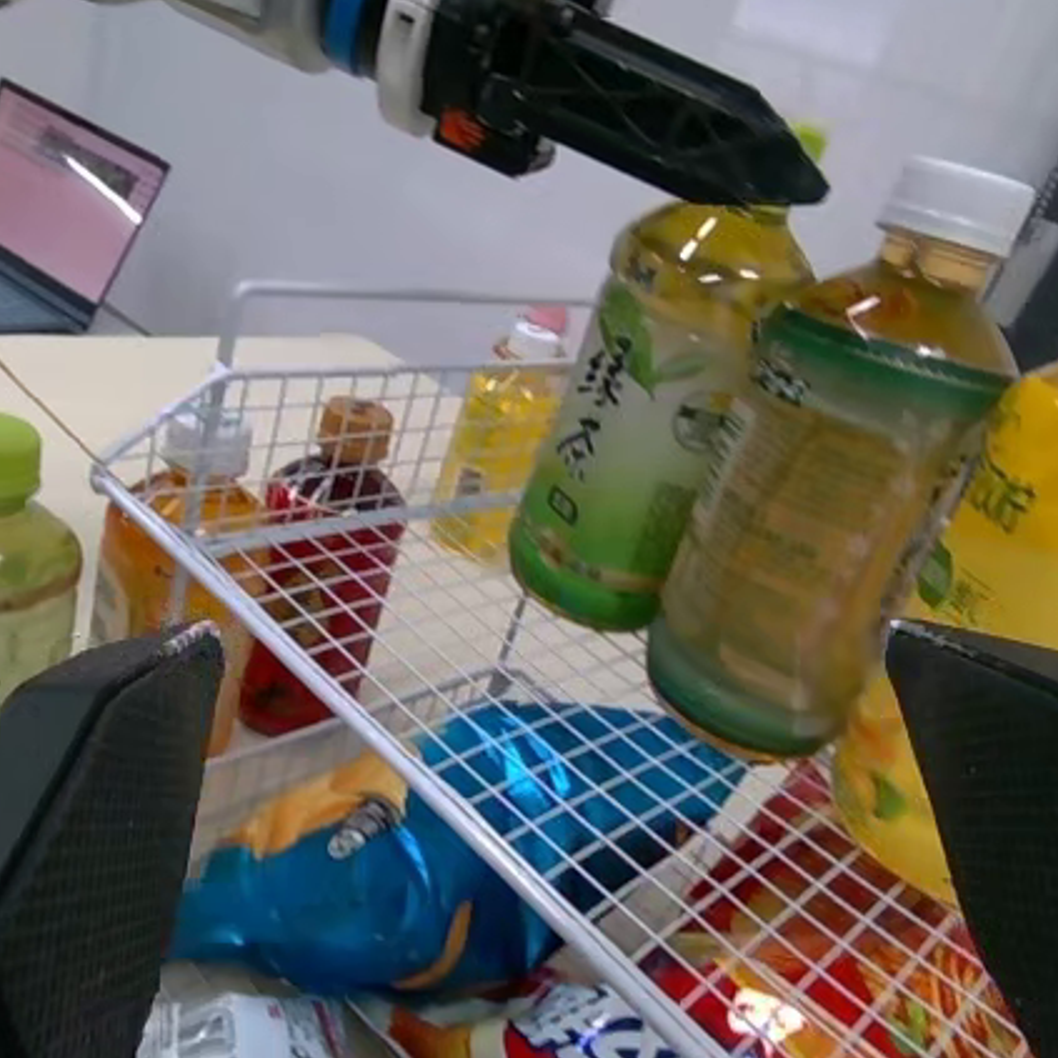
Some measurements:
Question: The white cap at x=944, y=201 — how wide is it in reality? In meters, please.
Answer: about 0.016 meters

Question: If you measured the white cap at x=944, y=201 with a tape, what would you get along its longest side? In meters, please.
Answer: about 0.029 meters

